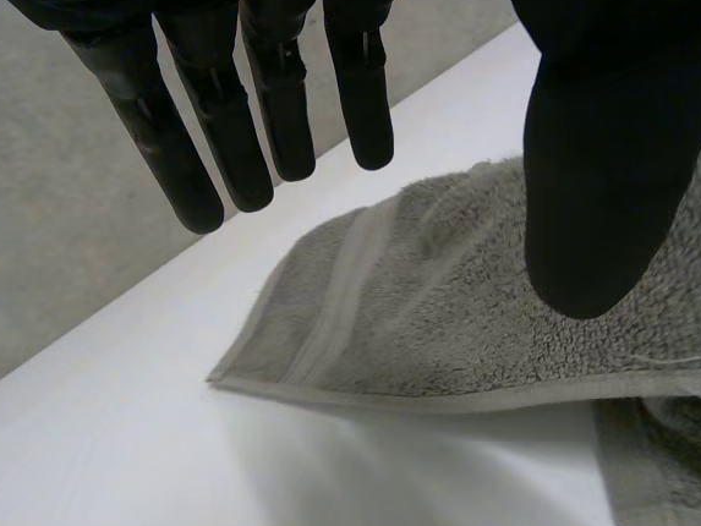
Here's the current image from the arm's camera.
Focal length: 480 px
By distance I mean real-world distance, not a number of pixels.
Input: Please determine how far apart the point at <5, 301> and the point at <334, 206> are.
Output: approx 42.4 centimetres
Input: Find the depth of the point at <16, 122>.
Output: I'd estimate 55.4 centimetres.
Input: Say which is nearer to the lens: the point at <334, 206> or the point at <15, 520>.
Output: The point at <15, 520> is nearer.
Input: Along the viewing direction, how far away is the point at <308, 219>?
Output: The camera is 53.1 centimetres from the point at <308, 219>.
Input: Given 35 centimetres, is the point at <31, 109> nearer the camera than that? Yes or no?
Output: no
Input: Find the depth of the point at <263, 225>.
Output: It's about 59.4 centimetres away.
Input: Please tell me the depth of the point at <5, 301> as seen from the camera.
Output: About 58.7 centimetres from the camera.
